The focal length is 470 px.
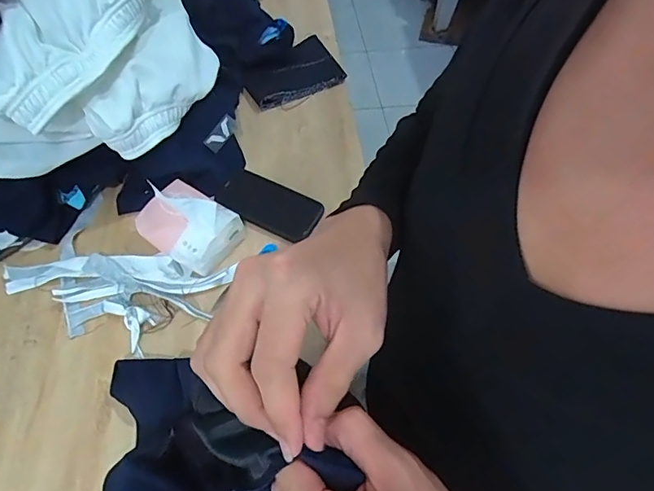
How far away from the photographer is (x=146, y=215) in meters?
0.614

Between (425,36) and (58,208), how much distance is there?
7.002 ft

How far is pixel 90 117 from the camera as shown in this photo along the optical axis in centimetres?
56.1

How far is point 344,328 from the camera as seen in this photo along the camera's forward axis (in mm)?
265

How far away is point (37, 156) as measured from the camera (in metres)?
0.560

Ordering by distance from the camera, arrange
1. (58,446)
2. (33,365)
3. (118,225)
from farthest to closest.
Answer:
1. (118,225)
2. (33,365)
3. (58,446)

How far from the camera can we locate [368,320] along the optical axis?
273 millimetres

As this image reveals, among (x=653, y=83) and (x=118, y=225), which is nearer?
(x=653, y=83)

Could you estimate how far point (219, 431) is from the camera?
302 mm

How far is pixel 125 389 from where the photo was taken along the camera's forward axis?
505 millimetres

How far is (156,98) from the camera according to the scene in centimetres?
59.9

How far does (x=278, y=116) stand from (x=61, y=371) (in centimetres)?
51.7

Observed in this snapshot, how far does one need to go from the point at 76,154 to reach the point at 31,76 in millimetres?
124

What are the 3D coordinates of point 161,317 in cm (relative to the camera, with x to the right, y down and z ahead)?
(-21.1, 9.1, 57.5)

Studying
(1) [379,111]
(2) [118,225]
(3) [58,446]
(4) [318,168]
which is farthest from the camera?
(1) [379,111]

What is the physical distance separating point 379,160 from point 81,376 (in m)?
0.430

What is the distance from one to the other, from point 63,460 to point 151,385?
0.125 m

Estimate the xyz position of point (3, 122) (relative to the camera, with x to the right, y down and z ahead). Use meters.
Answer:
(-0.387, -0.147, 0.522)

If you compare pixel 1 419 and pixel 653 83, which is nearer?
pixel 653 83

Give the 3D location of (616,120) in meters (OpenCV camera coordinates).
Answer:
(0.110, -0.048, 0.191)

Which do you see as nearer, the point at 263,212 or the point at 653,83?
the point at 653,83

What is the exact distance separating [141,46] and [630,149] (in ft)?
1.956

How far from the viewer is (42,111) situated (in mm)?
502
